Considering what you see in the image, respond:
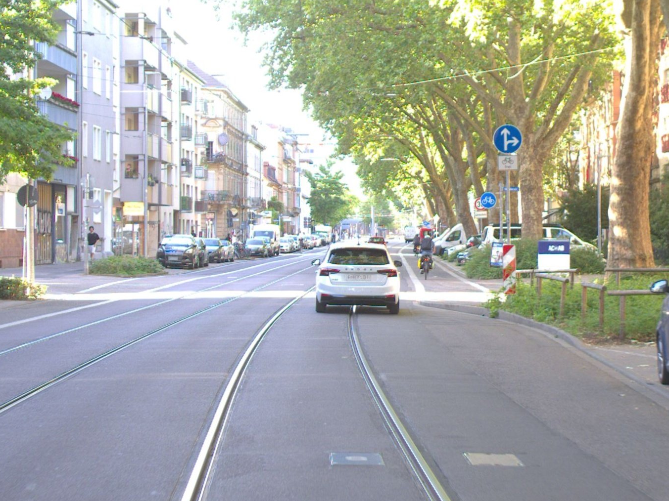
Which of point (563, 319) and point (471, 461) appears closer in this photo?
point (471, 461)

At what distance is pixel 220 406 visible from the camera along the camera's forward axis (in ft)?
50.4

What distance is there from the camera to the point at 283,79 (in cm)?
7622

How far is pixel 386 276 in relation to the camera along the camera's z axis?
33.3m

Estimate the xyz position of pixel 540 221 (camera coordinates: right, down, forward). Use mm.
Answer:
(8036, -1130, 66072)

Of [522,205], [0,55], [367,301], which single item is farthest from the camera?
[522,205]

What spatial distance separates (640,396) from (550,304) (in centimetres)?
1548

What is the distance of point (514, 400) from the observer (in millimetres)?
16318

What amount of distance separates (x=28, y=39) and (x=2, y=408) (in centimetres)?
3015

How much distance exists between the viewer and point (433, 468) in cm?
1107

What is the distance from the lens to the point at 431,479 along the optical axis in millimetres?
10977

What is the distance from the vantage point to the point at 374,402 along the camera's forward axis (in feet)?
52.1

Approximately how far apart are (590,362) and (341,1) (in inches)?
1792

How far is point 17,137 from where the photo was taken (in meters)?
42.6

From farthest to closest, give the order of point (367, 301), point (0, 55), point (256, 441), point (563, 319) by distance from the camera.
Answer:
point (0, 55)
point (367, 301)
point (563, 319)
point (256, 441)

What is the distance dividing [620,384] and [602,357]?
459 cm

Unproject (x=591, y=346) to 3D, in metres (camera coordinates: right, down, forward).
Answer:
(3.77, 1.41, 24.90)

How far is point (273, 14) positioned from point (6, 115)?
81.5ft

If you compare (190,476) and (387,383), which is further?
(387,383)

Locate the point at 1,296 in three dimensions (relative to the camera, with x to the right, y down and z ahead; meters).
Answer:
(-8.02, 1.10, 40.97)

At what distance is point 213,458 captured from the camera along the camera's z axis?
11.9 metres

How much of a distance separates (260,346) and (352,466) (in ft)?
41.5
